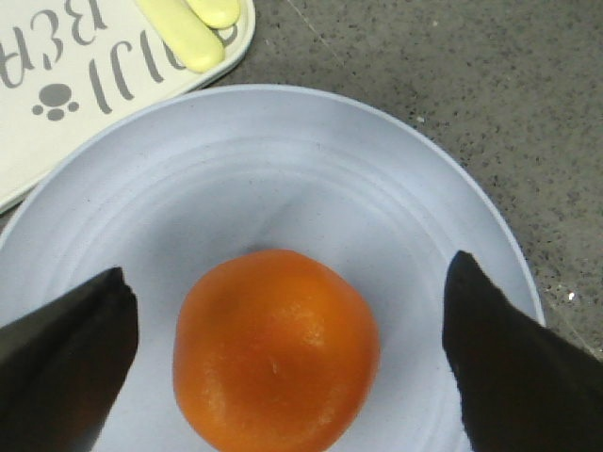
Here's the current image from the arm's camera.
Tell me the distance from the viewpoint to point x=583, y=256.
8.9 in
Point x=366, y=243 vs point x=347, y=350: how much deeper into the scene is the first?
2.7 in
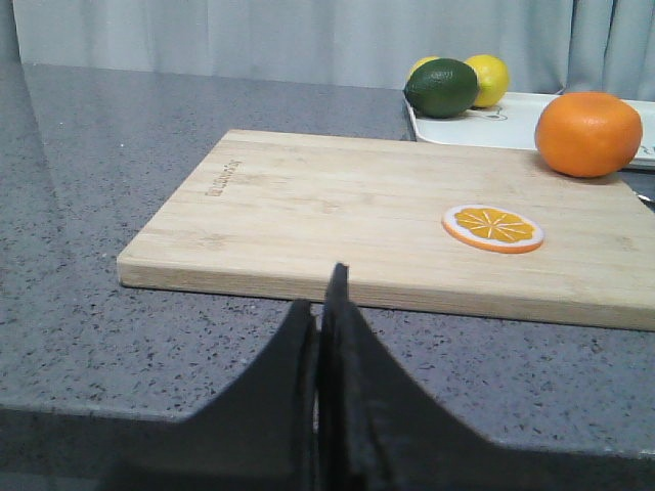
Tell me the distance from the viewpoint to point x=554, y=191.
14.7 in
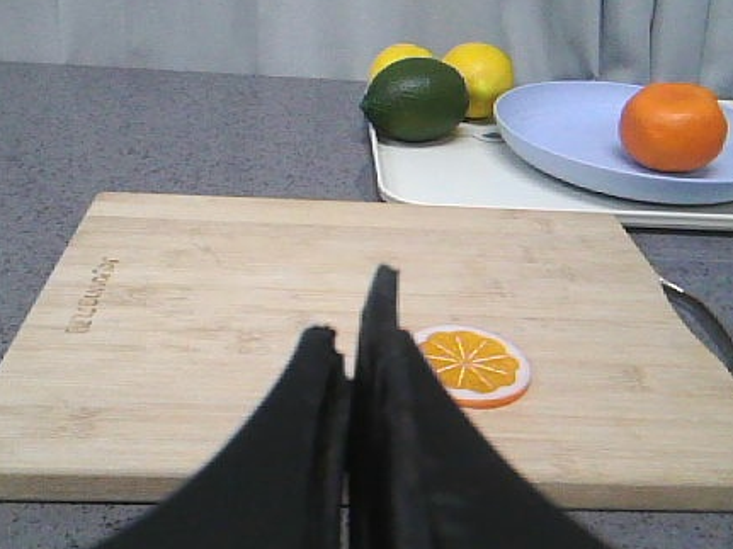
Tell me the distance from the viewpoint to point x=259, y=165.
24.6 in
